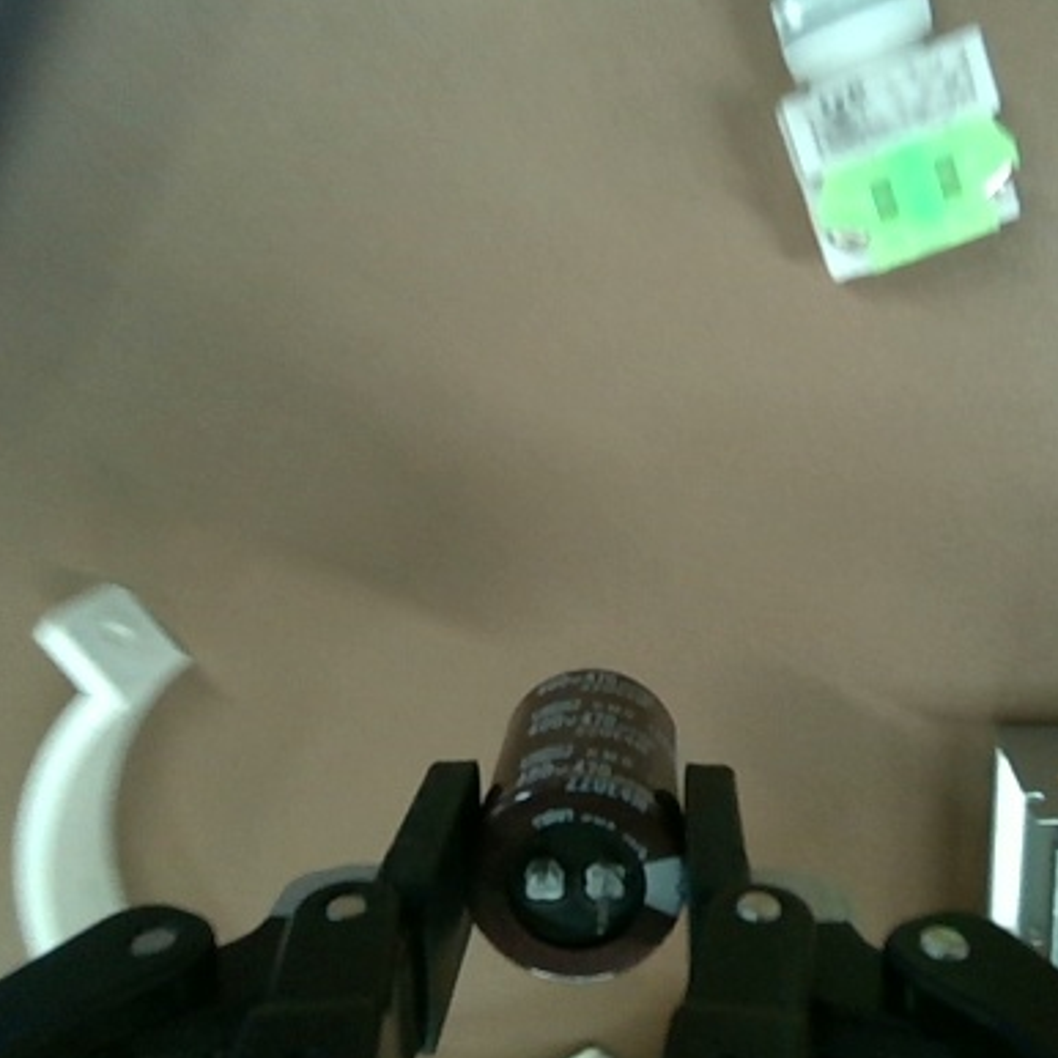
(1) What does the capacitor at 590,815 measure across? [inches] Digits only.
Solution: 1.1
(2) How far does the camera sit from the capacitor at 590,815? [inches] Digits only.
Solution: 5.6
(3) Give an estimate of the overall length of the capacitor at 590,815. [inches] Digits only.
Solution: 1.9
